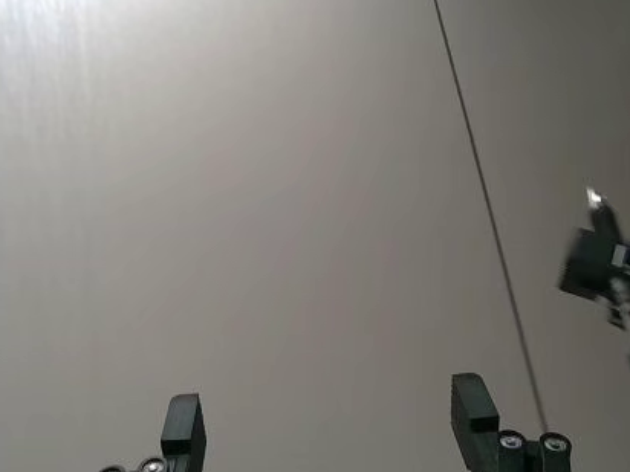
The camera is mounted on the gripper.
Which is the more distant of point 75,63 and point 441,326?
point 441,326

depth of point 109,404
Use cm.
39.0

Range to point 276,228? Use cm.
49.2

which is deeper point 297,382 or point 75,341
point 297,382

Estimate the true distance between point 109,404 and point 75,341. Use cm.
4.6

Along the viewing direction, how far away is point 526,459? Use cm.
16.2

